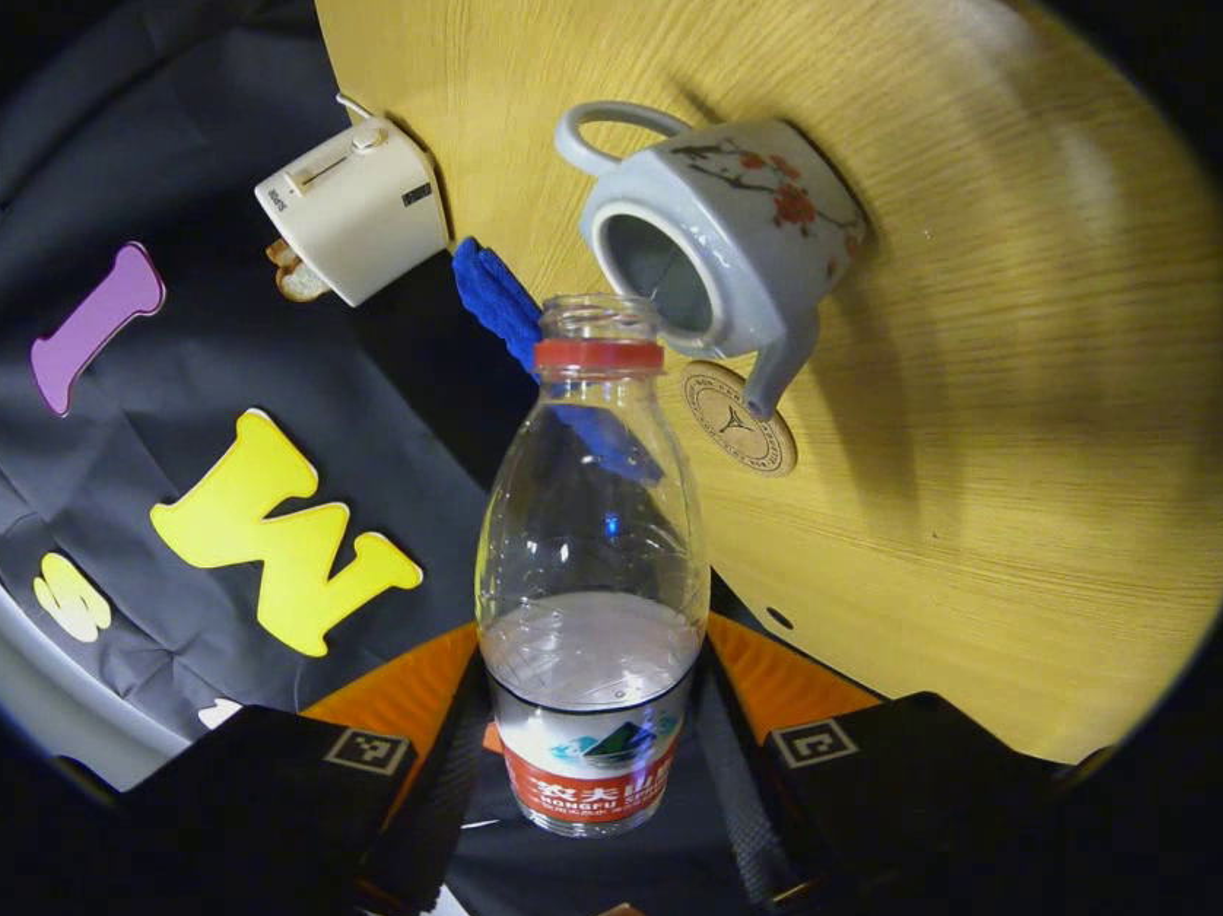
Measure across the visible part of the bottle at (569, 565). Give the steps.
Actual span: about 5.4 cm
Edge pixels: (477, 565), (707, 565)
Apparent span = 707 - 477 = 230 px
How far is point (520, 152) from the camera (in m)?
0.242
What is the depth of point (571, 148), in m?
0.093
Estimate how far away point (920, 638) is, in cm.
28.0
